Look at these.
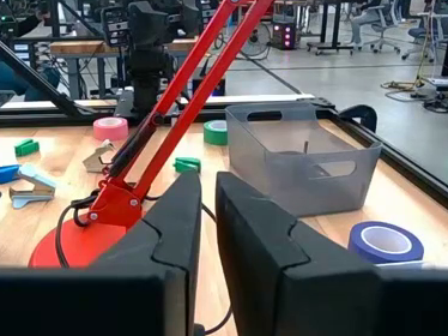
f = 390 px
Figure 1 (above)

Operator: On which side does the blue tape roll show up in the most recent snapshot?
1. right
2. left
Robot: 1
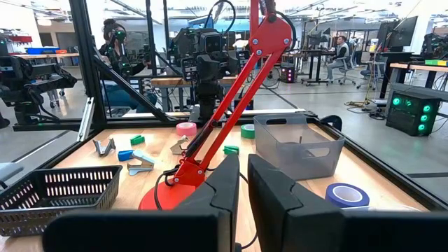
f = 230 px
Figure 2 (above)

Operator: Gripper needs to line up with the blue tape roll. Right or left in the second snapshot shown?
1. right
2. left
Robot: 1
